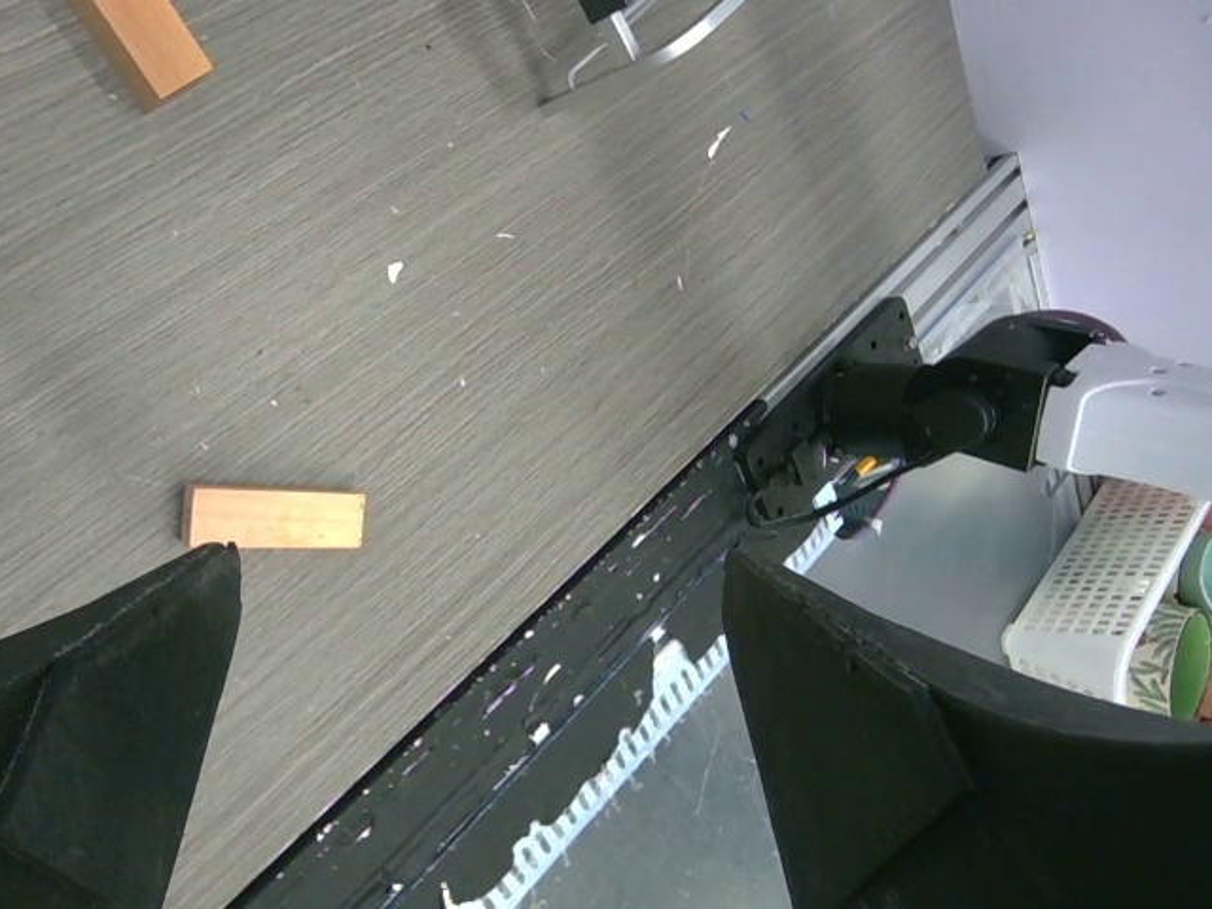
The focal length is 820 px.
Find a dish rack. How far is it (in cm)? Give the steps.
Position in the image: (1069, 639)
Edge pixels: (1055, 561), (1155, 605)
Apparent size = sqrt((1155 - 1055)^2 + (605 - 561)^2) = 109 px
Real size: about 9.9 cm
Distance from the camera = focal length * real size / apparent size = 820 * 9.9 / 109 = 74.5 cm
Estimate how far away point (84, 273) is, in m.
0.306
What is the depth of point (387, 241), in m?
0.373
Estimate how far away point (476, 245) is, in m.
0.399
